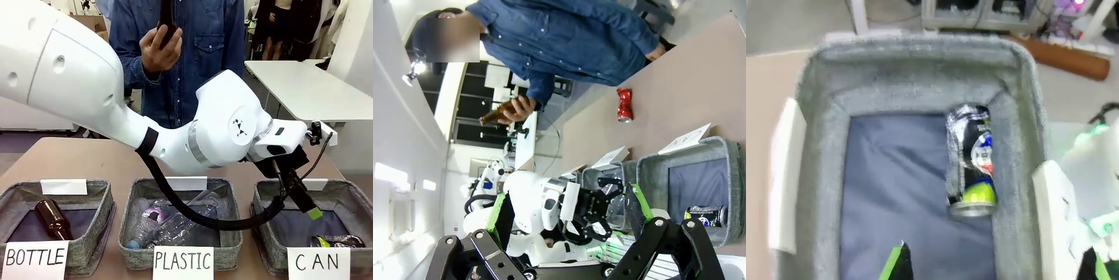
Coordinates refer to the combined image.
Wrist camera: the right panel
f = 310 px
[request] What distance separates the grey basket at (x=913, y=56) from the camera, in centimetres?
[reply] Around 28.7 cm.
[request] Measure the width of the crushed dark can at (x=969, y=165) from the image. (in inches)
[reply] Around 1.6 in.
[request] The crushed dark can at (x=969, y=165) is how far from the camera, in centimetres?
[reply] Around 29.3 cm.
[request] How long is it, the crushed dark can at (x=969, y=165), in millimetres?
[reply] Around 117 mm.
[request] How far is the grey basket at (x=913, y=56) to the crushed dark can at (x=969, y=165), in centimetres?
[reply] Around 12.5 cm.
